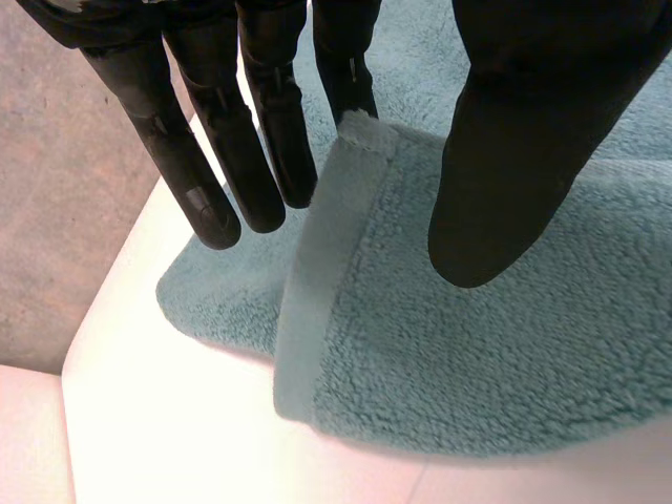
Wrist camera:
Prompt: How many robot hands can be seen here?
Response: Just one

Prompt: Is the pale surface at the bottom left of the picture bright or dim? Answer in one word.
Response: Bright

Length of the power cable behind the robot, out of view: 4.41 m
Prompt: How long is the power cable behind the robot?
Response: The power cable is 4.41 m long.

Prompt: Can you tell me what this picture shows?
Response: A black robotic hand reaches over a folded blue-green fuzzy cloth lying on a pale surface.

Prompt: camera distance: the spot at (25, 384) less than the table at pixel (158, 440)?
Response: No.

